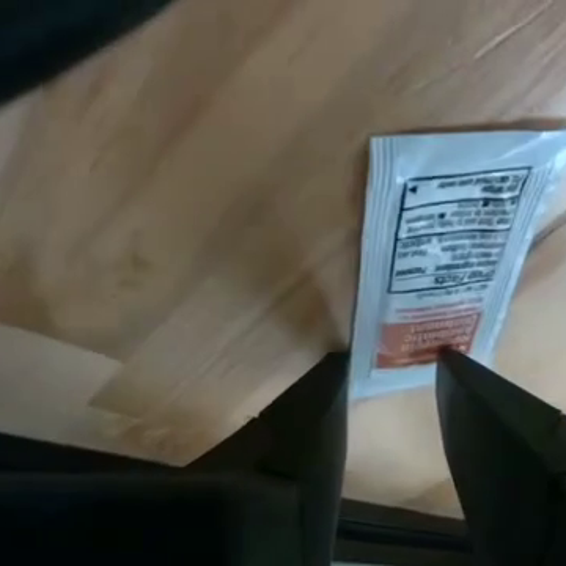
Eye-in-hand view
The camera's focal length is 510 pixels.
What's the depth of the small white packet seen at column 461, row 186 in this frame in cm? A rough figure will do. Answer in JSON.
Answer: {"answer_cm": 7}
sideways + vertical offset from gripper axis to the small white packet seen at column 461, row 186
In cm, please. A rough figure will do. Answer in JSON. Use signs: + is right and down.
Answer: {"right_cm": 1, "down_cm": -4}
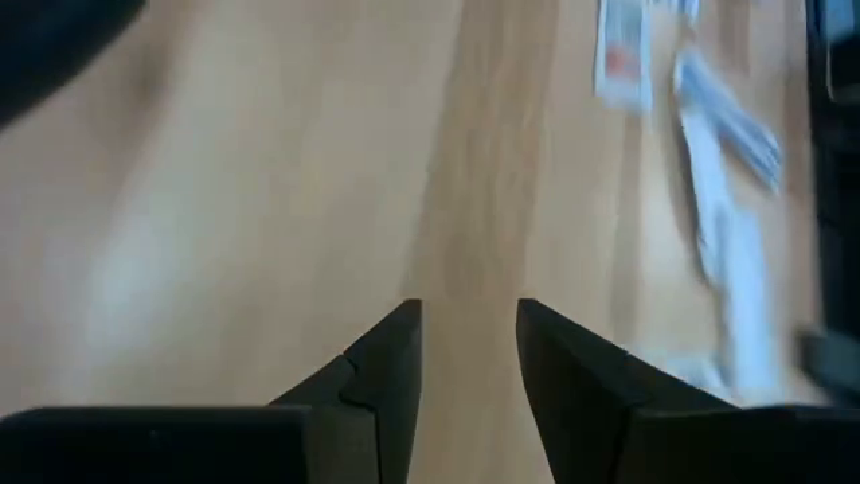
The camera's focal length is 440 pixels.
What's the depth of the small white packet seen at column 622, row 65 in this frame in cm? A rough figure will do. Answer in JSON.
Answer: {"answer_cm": 21}
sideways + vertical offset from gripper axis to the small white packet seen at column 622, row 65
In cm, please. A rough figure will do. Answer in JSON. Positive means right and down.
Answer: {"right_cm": 8, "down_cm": -7}
